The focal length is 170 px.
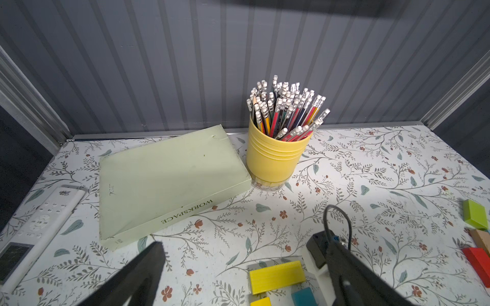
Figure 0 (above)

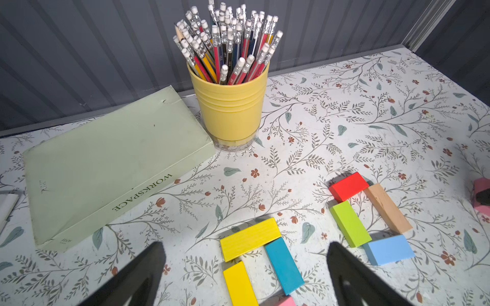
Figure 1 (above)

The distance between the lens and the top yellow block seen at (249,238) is 10.1 in.
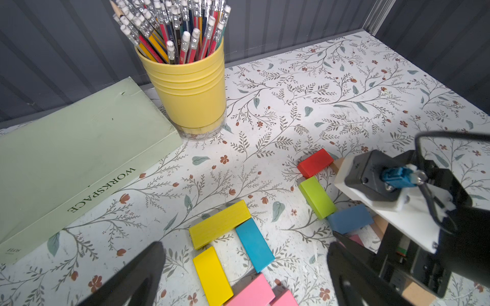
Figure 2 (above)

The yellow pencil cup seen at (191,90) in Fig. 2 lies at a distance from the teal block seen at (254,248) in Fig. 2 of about 8.7 in.
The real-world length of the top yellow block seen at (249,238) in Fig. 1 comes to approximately 3.5 in.
